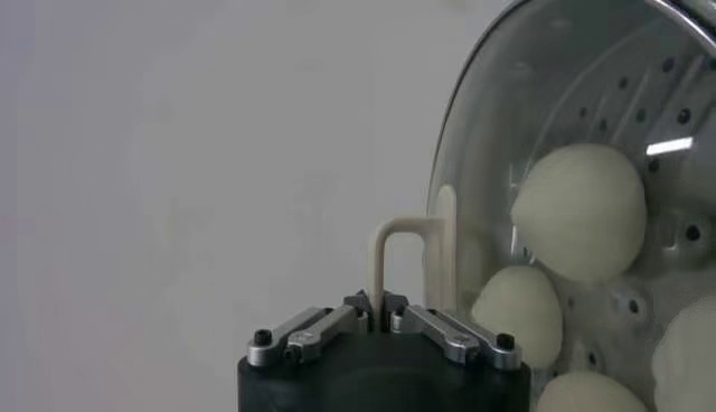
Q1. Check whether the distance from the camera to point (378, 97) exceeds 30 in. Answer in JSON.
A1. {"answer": false}

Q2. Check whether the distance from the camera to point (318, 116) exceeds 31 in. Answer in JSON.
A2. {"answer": false}

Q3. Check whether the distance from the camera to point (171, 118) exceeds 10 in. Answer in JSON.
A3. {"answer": true}

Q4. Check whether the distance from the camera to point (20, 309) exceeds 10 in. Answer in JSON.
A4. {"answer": true}

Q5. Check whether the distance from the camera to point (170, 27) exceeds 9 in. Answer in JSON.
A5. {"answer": true}

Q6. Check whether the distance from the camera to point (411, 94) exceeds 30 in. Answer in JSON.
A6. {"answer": false}

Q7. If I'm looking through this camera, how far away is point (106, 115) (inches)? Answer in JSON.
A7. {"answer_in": 20}

